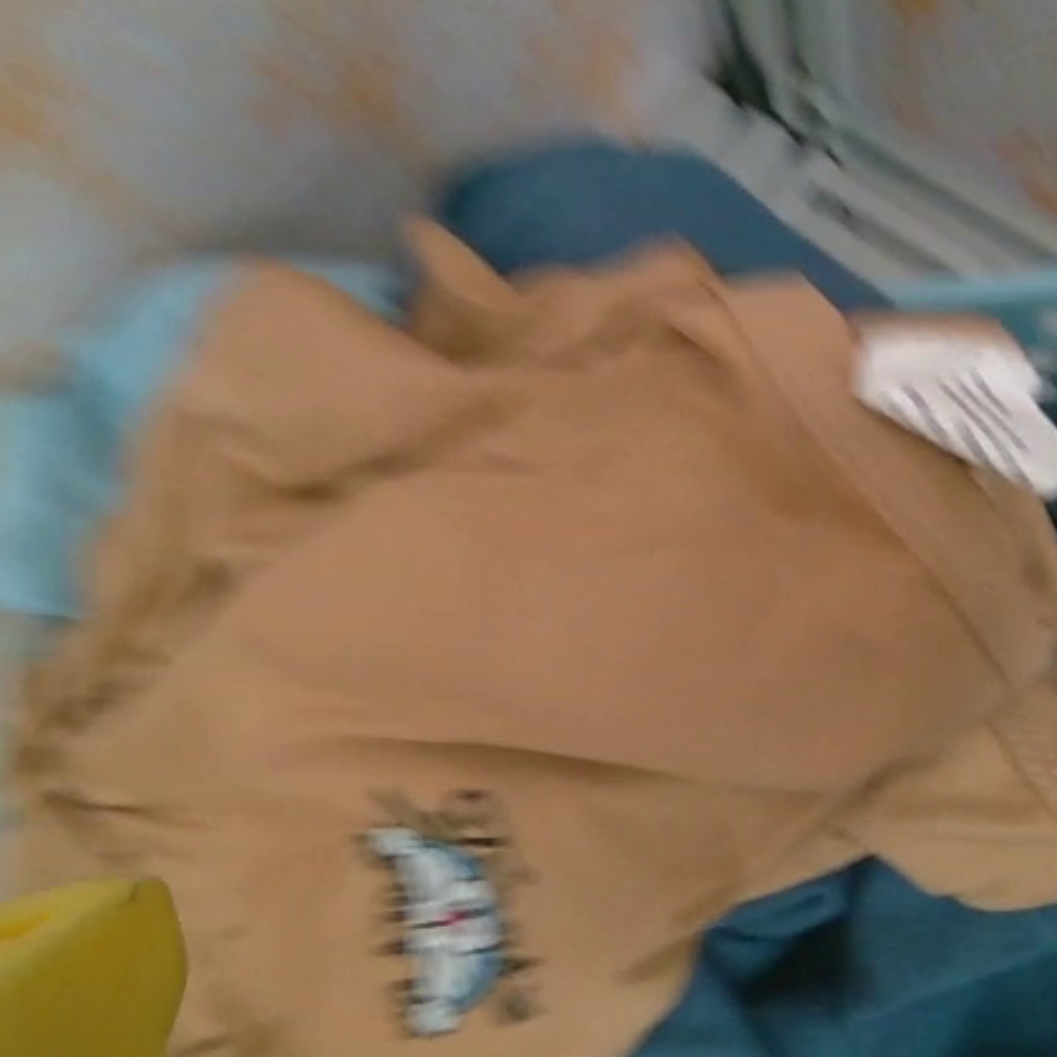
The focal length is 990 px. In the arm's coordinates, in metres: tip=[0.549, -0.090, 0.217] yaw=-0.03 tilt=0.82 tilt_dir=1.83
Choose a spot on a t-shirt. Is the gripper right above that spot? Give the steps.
T-shirt: pixel (554, 585)
Going straight down, the gripper lands at: (828, 900)
Error right in the image ≈ -0.037 m
Error up in the image ≈ 0.052 m
Image right, in the arm's axes = (cos(yaw), sin(yaw)) = (cos(-0.03), sin(-0.03)) = (1.000, -0.030)
Image up, in the arm's axes = (-sin(yaw), cos(yaw)) = (0.030, 1.000)
Move = error right * image right + error up * image up = -0.037 * (1.000, -0.030) + 0.052 * (0.030, 1.000) = (-0.035, 0.053) m
Goal = tip + move = (0.549, -0.090) + (-0.035, 0.053) = (0.514, -0.037) m
Distance to move = sqrt((-0.035)^2 + 0.053^2) = 0.064 m
Lined up (within 0.02 m)? 0.064 >= 0.02, so no
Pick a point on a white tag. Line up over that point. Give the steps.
White tag: pixel (970, 396)
Going straight down, the gripper lands at: (828, 900)
Error right in the image ≈ 0.033 m
Error up in the image ≈ 0.069 m
Image right, in the arm's axes = (cos(yaw), sin(yaw)) = (cos(-0.03), sin(-0.03)) = (1.000, -0.030)
Image up, in the arm's axes = (-sin(yaw), cos(yaw)) = (0.030, 1.000)
Move = error right * image right + error up * image up = 0.033 * (1.000, -0.030) + 0.069 * (0.030, 1.000) = (0.035, 0.068) m
Goal = tip + move = (0.549, -0.090) + (0.035, 0.068) = (0.584, -0.022) m
Distance to move = sqrt(0.035^2 + 0.068^2) = 0.076 m
Lined up before moving (within 0.02 m)? 0.076 >= 0.02, so no
